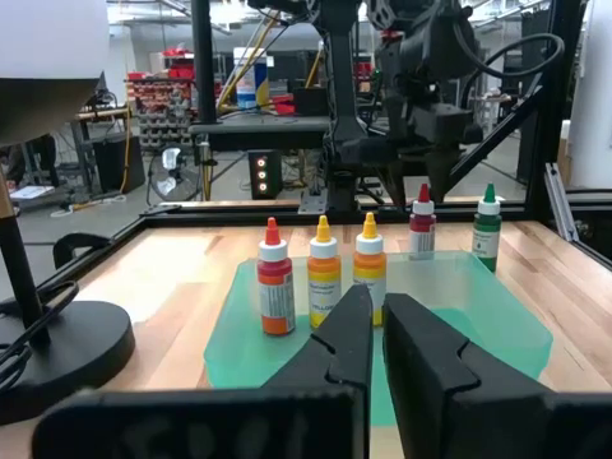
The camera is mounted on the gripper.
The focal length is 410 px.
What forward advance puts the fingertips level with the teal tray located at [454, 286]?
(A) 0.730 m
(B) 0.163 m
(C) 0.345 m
(C) 0.345 m

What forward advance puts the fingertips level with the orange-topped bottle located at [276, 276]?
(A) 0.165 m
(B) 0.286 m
(B) 0.286 m

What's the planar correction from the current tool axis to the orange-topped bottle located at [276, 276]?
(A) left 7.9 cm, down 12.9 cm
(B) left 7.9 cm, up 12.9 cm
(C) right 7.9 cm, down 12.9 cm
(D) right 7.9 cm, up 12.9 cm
(A) left 7.9 cm, down 12.9 cm

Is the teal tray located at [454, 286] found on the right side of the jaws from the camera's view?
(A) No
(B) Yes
(B) Yes

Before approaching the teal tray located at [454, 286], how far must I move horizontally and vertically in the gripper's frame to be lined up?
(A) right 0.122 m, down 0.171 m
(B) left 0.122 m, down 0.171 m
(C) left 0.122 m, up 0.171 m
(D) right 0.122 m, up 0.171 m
(A) right 0.122 m, down 0.171 m

